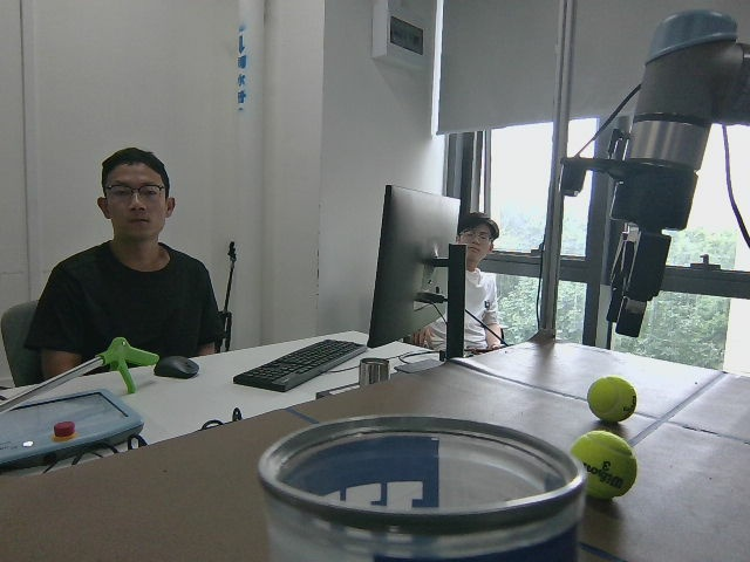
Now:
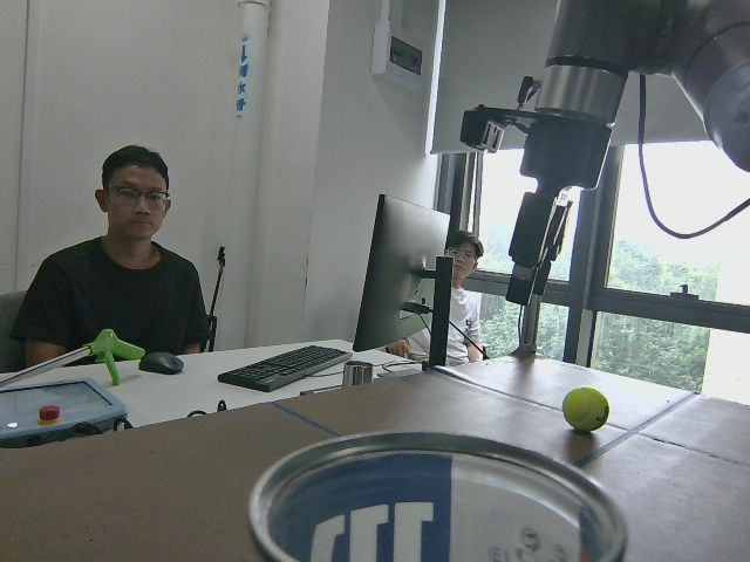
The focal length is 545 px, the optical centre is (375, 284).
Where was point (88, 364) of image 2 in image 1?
[103, 373]
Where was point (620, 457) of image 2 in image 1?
[651, 449]
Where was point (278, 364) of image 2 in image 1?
[293, 362]
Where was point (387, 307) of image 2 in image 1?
[400, 299]
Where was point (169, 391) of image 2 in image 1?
[185, 397]
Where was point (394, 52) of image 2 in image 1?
[394, 32]
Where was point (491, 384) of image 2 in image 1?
[511, 375]
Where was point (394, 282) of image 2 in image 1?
[406, 273]
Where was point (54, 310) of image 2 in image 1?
[66, 319]
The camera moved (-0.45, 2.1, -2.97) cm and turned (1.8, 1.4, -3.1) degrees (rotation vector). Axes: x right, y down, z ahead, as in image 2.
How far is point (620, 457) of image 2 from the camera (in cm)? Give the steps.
In image 1: (651, 449)
Lens distortion: small
Without the rotation = (651, 449) rotated by (-1.8, -1.4, 3.1) degrees = (628, 480)
Parallax in y = 480 - 457 = 23 px
Pixels from centre = 480 - 284 = 196 px
Depth = (focal length · move down - pixels from centre · move ahead) / parallax = (545 · 2.1 - 196 · (-2.97)) / 23 = (1144.5 - (-582.12)) / 23 = 1726.62 / 23 = 75.1 cm
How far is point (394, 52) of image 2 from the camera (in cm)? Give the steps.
In image 1: (394, 32)
Lens distortion: small
Without the rotation = (394, 32) rotated by (-1.8, -1.4, 3.1) degrees = (393, 54)
Parallax in y = 54 - 52 = 2 px, too small to triangulate
Depth by eye ≈ 269.2 cm
